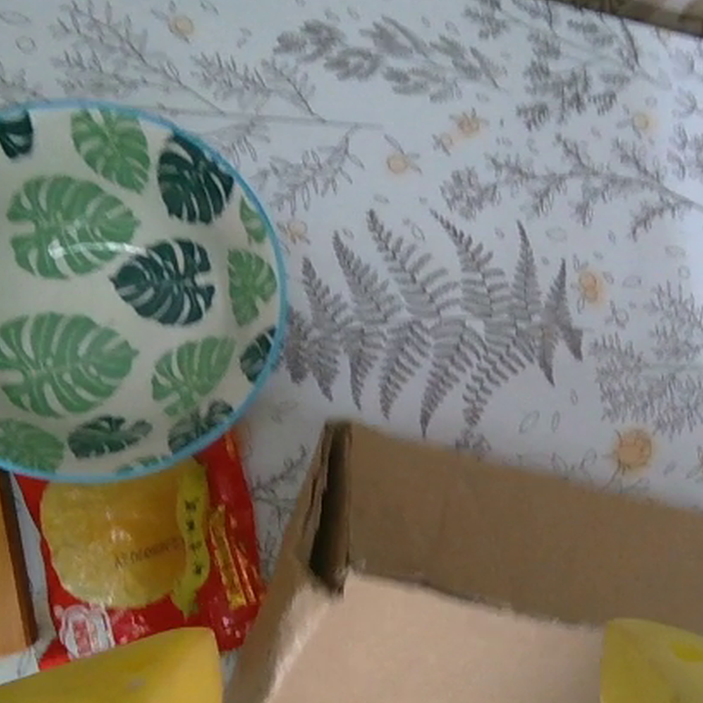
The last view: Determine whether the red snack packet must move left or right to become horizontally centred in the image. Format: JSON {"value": "right"}
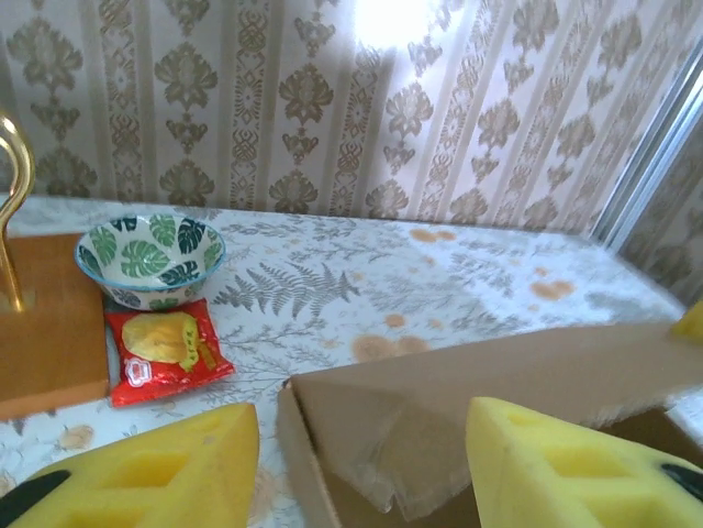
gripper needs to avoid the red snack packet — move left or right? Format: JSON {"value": "right"}
